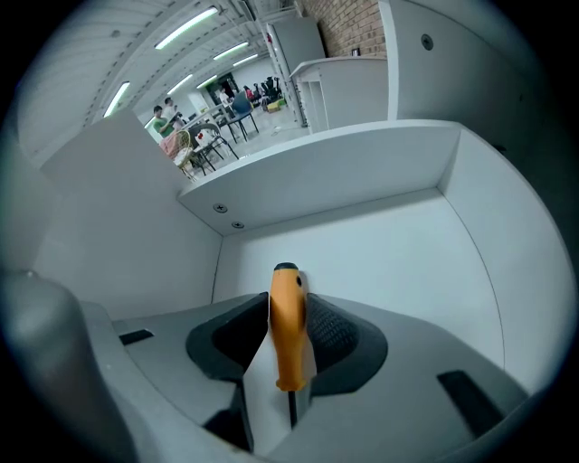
Prompt: I want the one farther from the camera, the spot at (x=290, y=214) or the spot at (x=341, y=125).
Response: spot at (x=341, y=125)

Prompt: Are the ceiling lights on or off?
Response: They're on.

Prompt: Could you estimate how far the screwdriver at (x=288, y=326) is from the camera? In centimeters, please.
Response: 9.1

Prompt: Tell me the distance from the viewpoint to the spot at (x=181, y=157). In centimeters, please.
Response: 117.5

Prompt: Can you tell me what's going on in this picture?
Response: A gripper holds an orange-handled screwdriver over a white box-like compartment, with people and chairs in a bright room in the background.

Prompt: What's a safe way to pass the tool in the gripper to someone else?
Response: Point the metal shaft away from them and offer the handle first.

